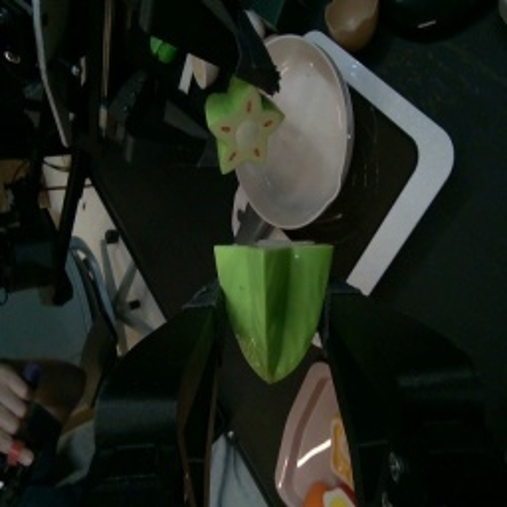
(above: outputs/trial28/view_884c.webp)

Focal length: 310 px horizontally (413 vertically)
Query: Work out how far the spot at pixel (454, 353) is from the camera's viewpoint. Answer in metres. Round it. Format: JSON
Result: {"estimate_m": 0.08}
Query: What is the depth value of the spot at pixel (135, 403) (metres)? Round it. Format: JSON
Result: {"estimate_m": 0.07}
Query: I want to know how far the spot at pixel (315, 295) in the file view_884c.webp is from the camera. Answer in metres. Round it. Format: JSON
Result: {"estimate_m": 0.11}
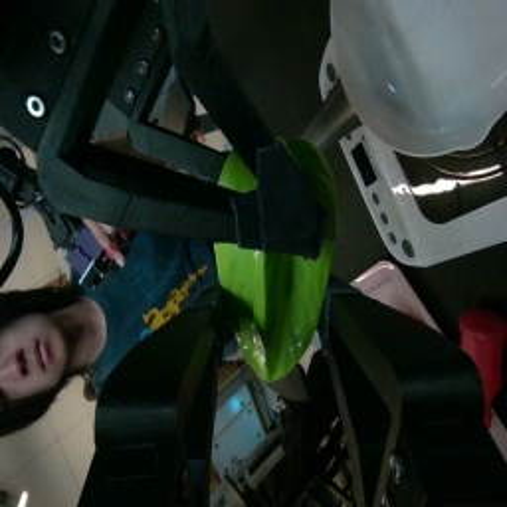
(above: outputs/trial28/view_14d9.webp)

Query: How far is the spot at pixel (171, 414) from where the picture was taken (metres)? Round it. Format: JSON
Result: {"estimate_m": 0.07}
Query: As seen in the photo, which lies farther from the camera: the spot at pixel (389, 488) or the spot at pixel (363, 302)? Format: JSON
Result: {"estimate": "spot at pixel (363, 302)"}
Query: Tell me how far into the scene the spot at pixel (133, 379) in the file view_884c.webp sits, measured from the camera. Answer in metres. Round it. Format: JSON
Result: {"estimate_m": 0.08}
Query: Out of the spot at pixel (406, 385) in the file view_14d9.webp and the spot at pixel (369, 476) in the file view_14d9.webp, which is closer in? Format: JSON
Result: {"estimate": "spot at pixel (406, 385) in the file view_14d9.webp"}
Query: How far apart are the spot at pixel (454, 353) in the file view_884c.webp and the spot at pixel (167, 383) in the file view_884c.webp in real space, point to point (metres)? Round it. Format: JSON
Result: {"estimate_m": 0.07}
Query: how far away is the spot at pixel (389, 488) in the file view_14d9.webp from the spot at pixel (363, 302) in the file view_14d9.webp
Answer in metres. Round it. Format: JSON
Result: {"estimate_m": 0.04}
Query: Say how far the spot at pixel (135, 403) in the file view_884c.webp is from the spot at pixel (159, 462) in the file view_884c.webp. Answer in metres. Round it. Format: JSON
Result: {"estimate_m": 0.01}
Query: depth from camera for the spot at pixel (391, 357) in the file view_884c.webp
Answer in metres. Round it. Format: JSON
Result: {"estimate_m": 0.08}
